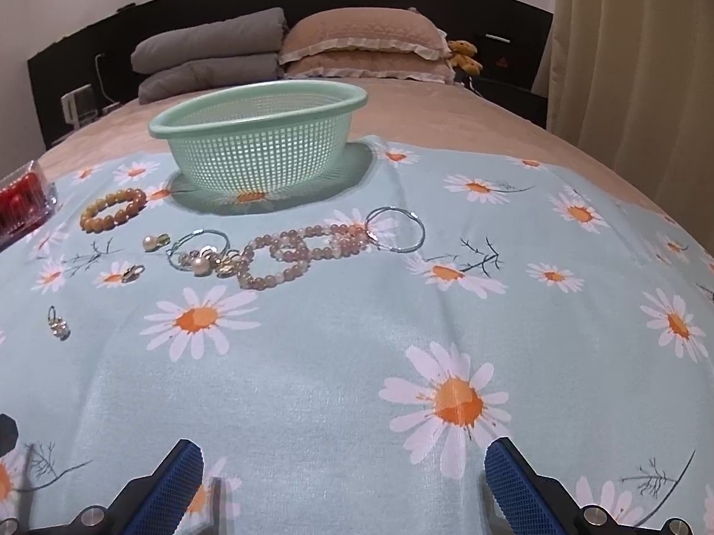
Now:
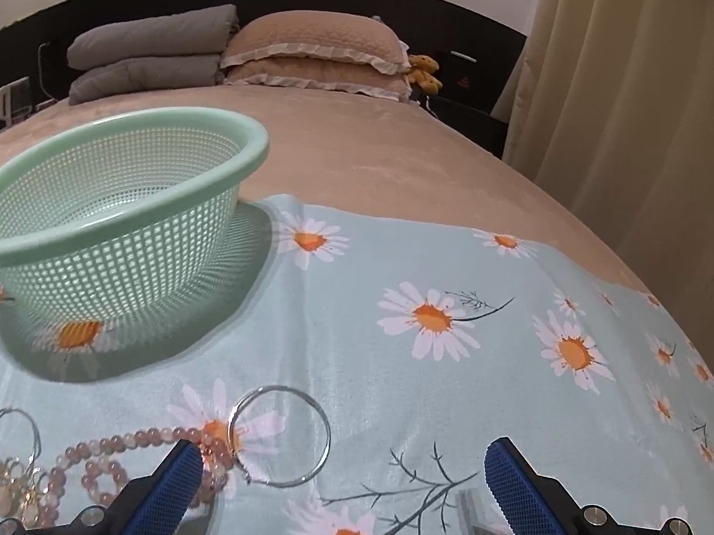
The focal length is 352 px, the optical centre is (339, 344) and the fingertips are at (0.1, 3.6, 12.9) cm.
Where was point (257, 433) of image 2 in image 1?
[381, 227]
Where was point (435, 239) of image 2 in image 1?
[478, 158]
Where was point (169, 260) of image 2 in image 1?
[310, 152]
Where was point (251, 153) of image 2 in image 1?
[356, 99]
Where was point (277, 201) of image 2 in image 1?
[369, 138]
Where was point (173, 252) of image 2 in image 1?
[313, 147]
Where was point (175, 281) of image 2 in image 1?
[315, 168]
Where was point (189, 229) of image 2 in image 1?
[321, 134]
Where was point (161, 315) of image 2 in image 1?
[308, 186]
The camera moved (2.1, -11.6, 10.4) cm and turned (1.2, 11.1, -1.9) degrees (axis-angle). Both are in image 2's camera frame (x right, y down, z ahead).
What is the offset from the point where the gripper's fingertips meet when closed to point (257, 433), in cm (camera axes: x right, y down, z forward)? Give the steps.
In image 1: (381, 227)
Lens distortion: small
Without the rotation = (381, 227) rotated by (-1.2, -11.1, 1.9) degrees = (316, 236)
Parallax in y = 236 − 433 = -197 px
Pixels from centre = 236 − 344 = -108 px
Depth = (focal length × move down − pixels from centre × move ahead) / parallax = (352 × (-11.6) − (-108) × 10.4) / (-197) = (-4083.2 − (-1123.2)) / (-197) = -2960 / (-197) = 15.0 cm
Right of the camera ≈ -3.6 cm
Down from the camera ≈ 4.0 cm
Offset = (right, down, depth) − fingertips = (-3.6, 4.0, 15.0) − (0.1, 3.6, 12.9) = (-3.7, 0.4, 2.1) cm
Between the fingers? no
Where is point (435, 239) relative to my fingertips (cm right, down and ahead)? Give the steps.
In image 1: (478, 158)
Lens distortion: too large to triangulate
Estimated depth ≈ 26.3 cm
Right of the camera ≈ 7.6 cm
Down from the camera ≈ -8.3 cm
Offset = (right, down, depth) − fingertips = (7.6, -8.3, 26.3) − (0.1, 3.6, 12.9) = (7.5, -11.9, 13.4) cm
Between the fingers? no
